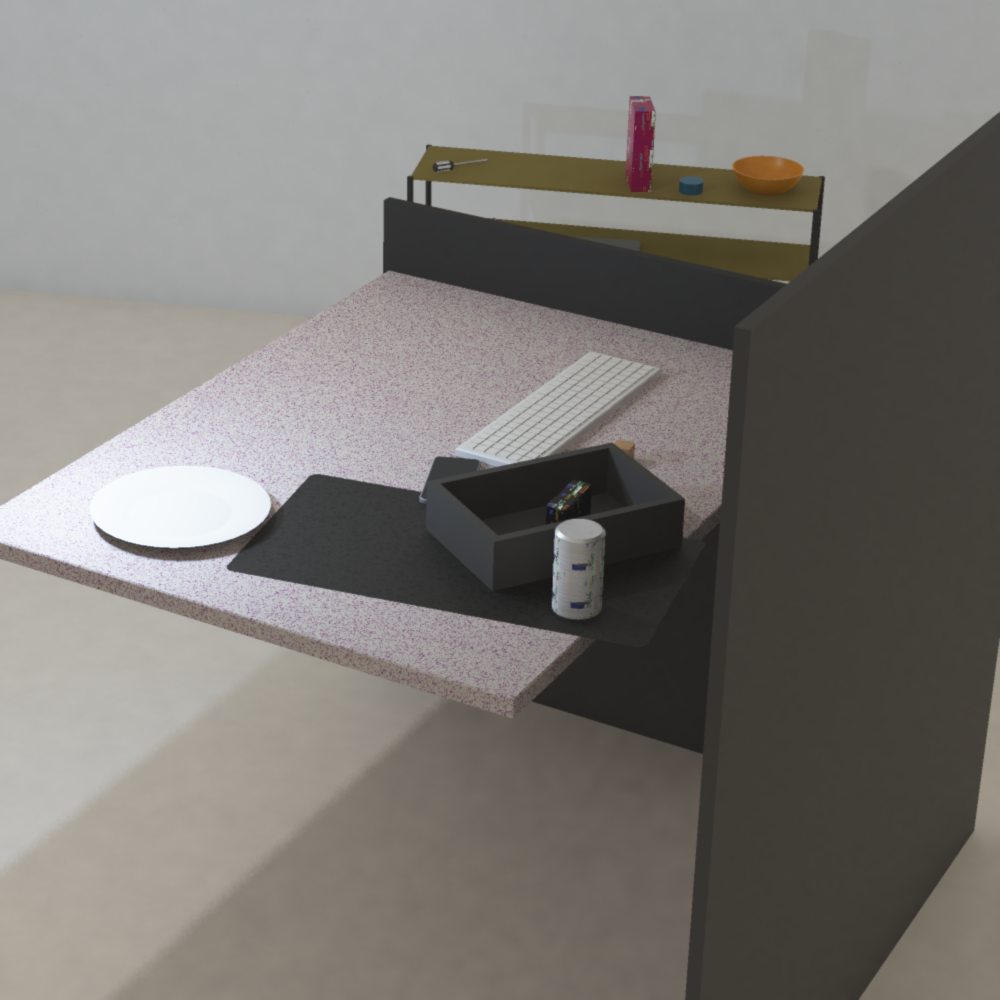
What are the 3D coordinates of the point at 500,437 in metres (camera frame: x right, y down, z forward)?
(0.001, -0.094, 3.792)

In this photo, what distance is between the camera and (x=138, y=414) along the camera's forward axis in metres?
5.718

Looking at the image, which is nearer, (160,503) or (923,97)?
(160,503)

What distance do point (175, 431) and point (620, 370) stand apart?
2.365ft

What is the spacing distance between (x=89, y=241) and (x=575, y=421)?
8.922 ft

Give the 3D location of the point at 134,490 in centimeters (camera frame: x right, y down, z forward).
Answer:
(-52.4, -1.4, 361.8)

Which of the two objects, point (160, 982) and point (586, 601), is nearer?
point (586, 601)

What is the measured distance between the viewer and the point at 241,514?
11.688 feet

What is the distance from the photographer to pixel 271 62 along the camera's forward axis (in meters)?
5.978

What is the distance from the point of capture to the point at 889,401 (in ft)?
10.780

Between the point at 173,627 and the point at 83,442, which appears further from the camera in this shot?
the point at 83,442

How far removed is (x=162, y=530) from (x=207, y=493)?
5.04 inches

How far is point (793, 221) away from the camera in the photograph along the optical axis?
19.478 ft

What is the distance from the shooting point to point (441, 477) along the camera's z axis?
3.684 meters

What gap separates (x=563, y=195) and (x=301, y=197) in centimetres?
64.3

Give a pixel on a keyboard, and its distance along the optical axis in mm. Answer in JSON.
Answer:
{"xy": [560, 410], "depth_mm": 3886}

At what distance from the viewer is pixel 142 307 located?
6.278 metres

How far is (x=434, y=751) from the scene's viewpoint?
14.735 ft
